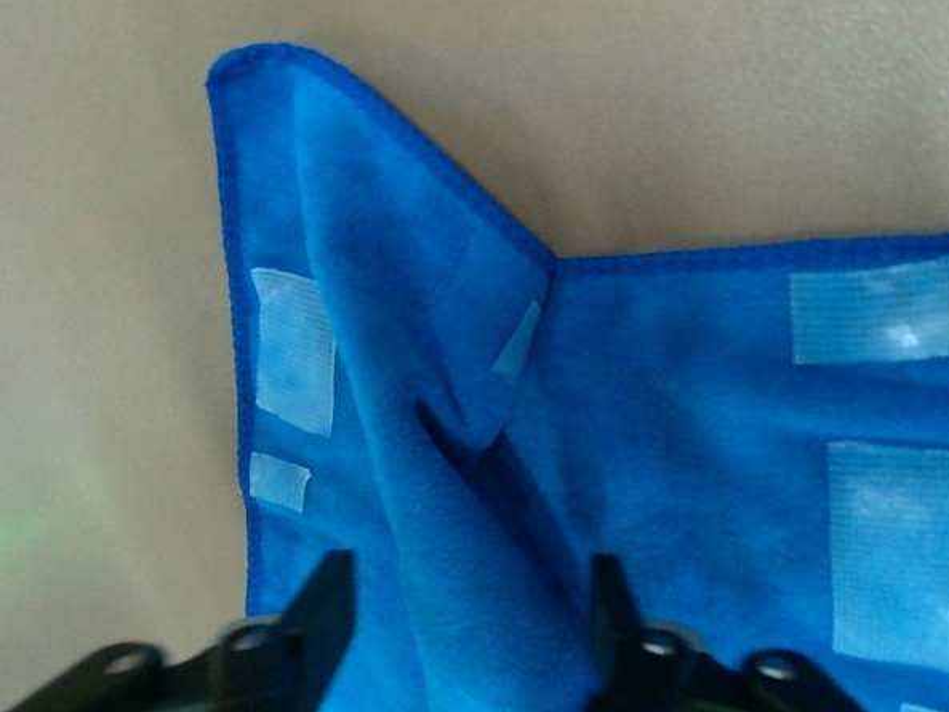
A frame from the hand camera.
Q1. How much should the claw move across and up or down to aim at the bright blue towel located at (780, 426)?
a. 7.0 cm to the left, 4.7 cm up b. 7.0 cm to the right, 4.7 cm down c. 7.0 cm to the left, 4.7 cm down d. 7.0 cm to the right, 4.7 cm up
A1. d

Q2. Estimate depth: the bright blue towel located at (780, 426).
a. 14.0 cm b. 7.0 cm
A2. a

